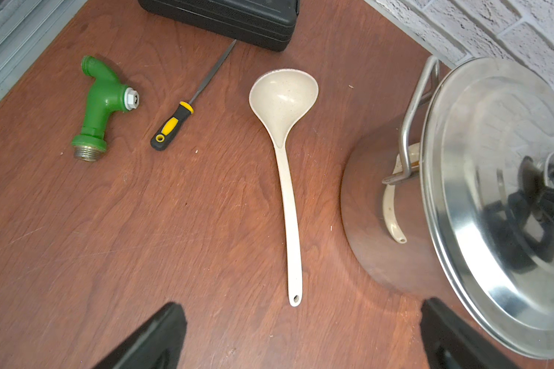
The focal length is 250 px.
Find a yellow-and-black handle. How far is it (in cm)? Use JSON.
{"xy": [165, 134], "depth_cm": 28.3}
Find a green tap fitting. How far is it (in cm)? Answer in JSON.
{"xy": [111, 96], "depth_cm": 26.3}
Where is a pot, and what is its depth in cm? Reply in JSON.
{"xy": [447, 233], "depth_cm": 19.3}
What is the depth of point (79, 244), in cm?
25.2
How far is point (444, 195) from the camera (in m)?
0.196
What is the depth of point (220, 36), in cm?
33.9
